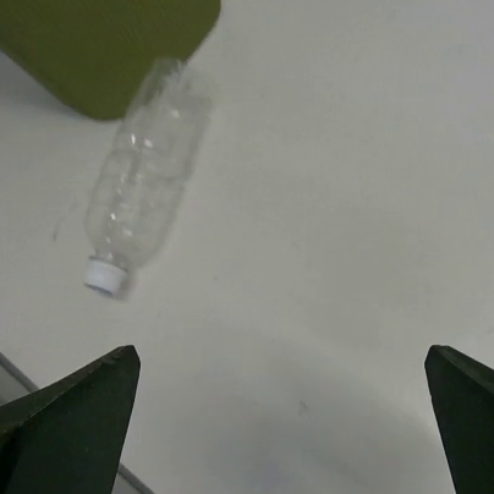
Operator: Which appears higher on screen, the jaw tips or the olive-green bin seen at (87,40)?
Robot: The olive-green bin seen at (87,40) is higher in the camera image.
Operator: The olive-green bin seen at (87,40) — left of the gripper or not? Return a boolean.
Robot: true
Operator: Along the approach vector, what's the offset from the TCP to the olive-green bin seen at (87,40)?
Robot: 34.8 centimetres ahead.
